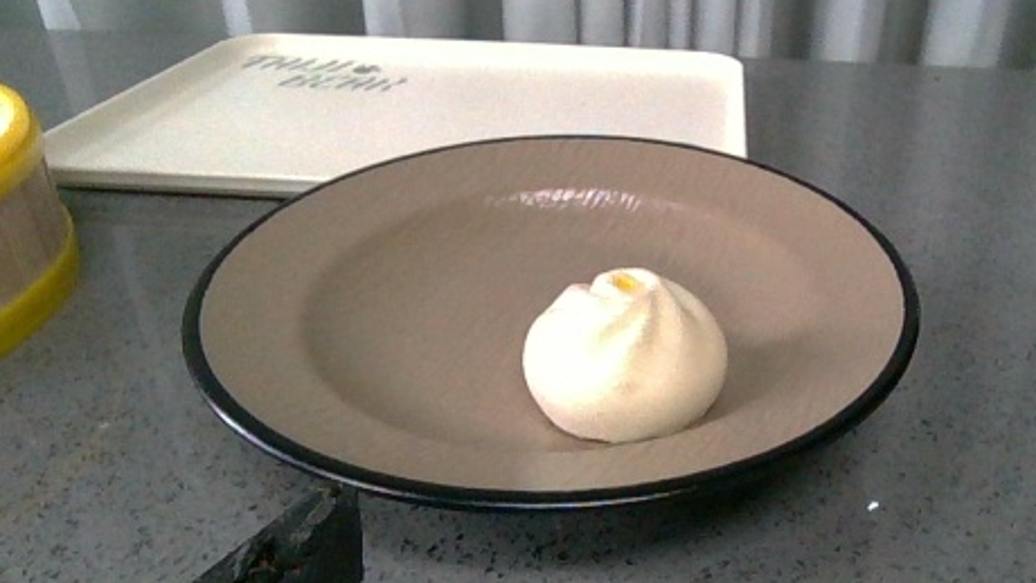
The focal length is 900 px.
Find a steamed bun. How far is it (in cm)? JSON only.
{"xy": [624, 356], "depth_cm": 23.7}
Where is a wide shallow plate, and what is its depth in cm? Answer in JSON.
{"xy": [341, 314], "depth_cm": 30.3}
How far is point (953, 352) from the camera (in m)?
0.343
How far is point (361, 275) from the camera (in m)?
0.321
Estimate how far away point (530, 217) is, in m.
0.366
